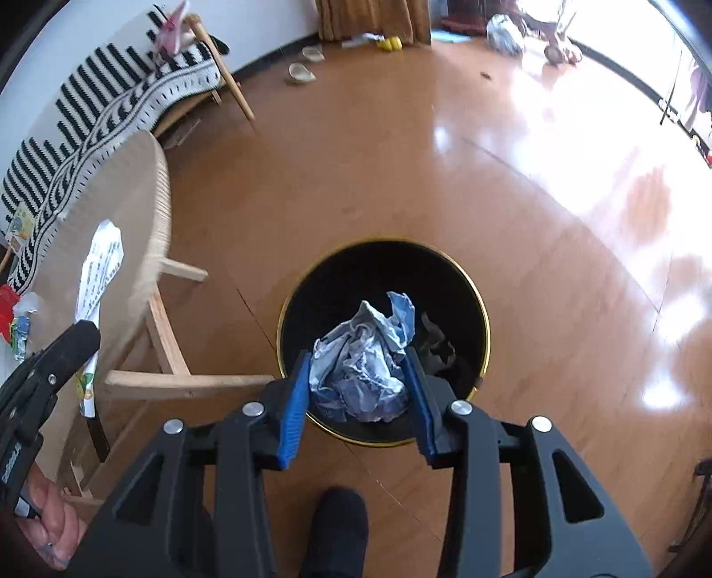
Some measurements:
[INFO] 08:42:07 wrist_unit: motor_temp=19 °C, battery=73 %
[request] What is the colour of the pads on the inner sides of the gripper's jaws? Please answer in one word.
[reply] Blue
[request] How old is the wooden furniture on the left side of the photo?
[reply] The age of the furniture cannot be determined from the photo.
[request] At what distance from the camera does the open bin at (472, 285) appear?
[reply] 0.289 m
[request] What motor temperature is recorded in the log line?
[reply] The recorded motor temperature is 19 °C.
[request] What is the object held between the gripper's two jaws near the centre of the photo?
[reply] A crumpled, paper-like ball
